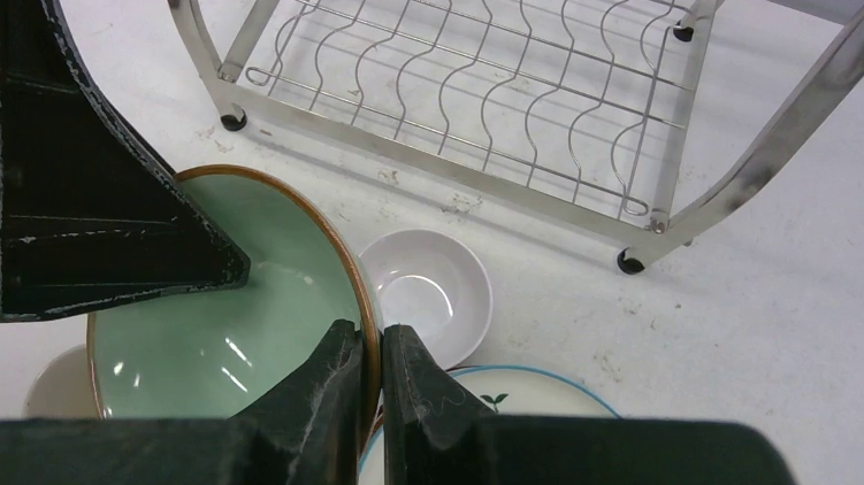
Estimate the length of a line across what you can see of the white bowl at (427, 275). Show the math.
True size ≈ 11.2 cm
Edge pixels: (371, 244), (486, 331)
Size in pixels = sqrt((486 - 371)^2 + (331 - 244)^2) = 144 px
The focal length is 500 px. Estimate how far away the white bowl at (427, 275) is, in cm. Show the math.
Depth = focal length * true size / size in pixels = 500 * 11.2 / 144 = 38.9 cm
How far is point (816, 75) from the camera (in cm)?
25.2
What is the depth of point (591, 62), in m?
0.492
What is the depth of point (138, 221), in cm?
15.2
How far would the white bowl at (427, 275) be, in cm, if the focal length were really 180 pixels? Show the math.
Depth = focal length * true size / size in pixels = 180 * 11.2 / 144 = 14.0 cm
